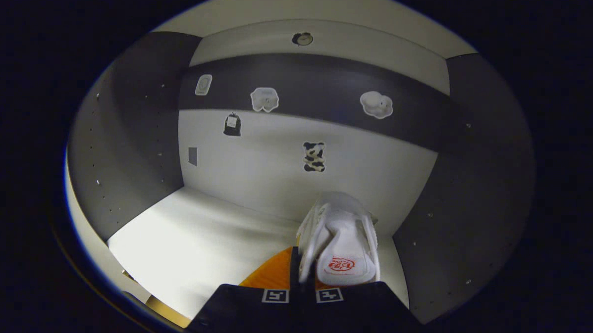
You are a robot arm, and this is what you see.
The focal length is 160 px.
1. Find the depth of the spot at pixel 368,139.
19.7 cm.
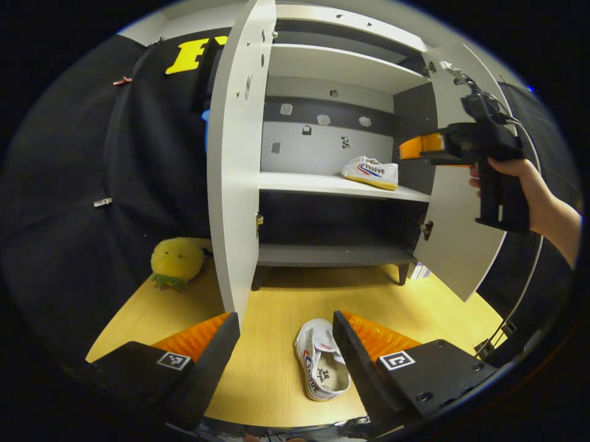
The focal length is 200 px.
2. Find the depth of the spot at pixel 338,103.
58.2 cm.
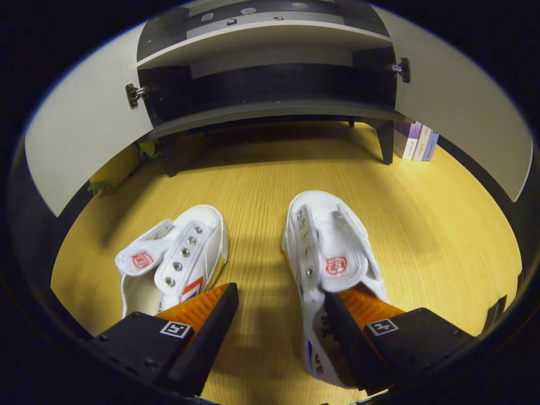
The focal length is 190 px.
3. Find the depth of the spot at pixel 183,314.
8.4 cm.
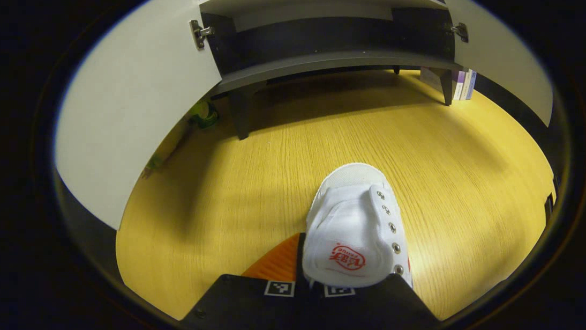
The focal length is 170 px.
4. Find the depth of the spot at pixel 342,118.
27.9 cm.
